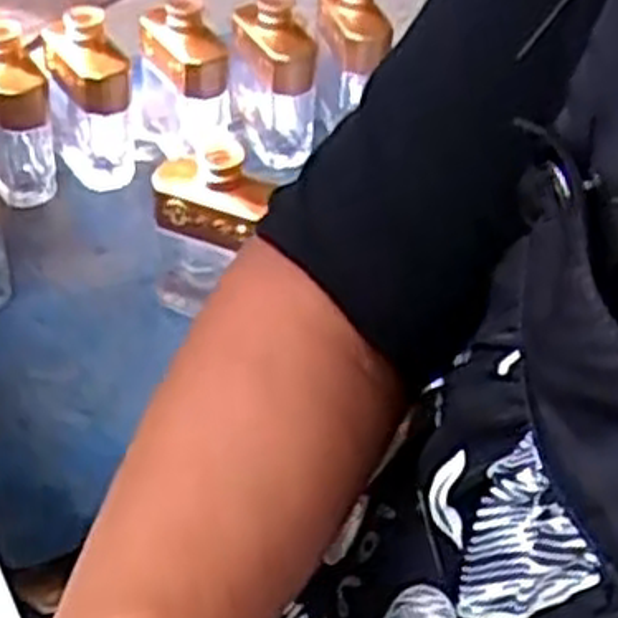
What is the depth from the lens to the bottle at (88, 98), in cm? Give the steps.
Opposite edges: (76, 6), (109, 192)
Real span across the line of sight ≈ 18.6 cm
Span in pixels = √((109 - 76)² + (192 - 6)²) = 189 px
Focal length ≈ 1110 px
Depth = focal length · real span / span in pixels = 1110 · 18.6 / 189 = 109.2 cm
